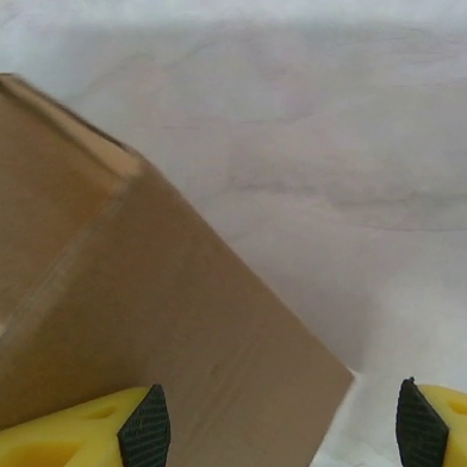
In the wrist view, how should the gripper be shifted to sit in line with the paper box at (63,281)? Round it.

4 cm to the left / 3 cm up

